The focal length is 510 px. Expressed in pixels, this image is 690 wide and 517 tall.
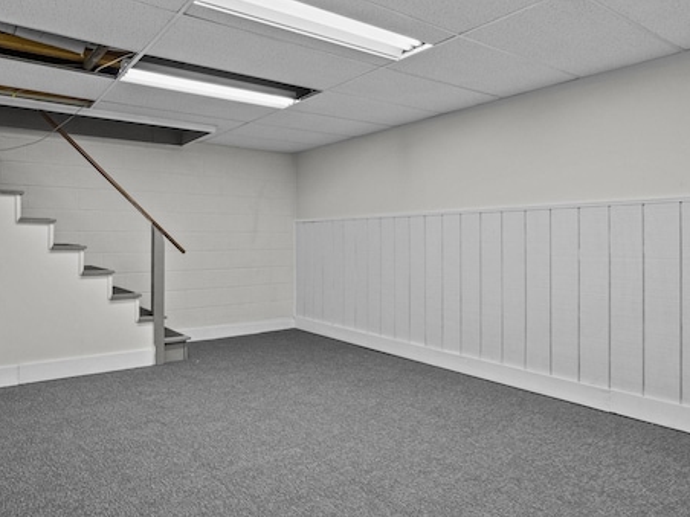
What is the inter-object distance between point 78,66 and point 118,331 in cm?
223

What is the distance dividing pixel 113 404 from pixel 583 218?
341cm

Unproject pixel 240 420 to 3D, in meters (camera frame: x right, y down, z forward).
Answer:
(-0.63, 0.98, 3.20)

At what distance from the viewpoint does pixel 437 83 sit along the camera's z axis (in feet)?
11.6

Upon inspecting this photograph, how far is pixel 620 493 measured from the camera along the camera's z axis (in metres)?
2.22

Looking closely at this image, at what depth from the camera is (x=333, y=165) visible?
5.84 meters

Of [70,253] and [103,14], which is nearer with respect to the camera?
[103,14]

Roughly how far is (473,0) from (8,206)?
372 centimetres

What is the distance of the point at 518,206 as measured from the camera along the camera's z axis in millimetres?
3839

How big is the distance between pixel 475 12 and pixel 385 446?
227cm

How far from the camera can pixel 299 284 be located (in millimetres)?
6436

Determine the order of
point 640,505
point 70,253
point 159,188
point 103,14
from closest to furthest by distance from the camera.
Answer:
point 640,505
point 103,14
point 70,253
point 159,188

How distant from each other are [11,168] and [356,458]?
4115 mm

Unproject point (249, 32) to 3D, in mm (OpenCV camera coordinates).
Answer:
(-506, -1206, 2702)

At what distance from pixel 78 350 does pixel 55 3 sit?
9.45ft

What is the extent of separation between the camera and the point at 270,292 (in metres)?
6.37

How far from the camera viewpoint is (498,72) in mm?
3291

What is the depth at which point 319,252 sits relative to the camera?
6.07 meters

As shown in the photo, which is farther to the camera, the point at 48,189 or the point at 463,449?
the point at 48,189

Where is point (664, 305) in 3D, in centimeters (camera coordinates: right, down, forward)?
(192, 28, 302)

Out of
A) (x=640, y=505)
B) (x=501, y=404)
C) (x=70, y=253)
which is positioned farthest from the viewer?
(x=70, y=253)

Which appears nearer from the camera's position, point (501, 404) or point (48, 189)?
point (501, 404)

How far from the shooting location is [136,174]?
17.7 feet
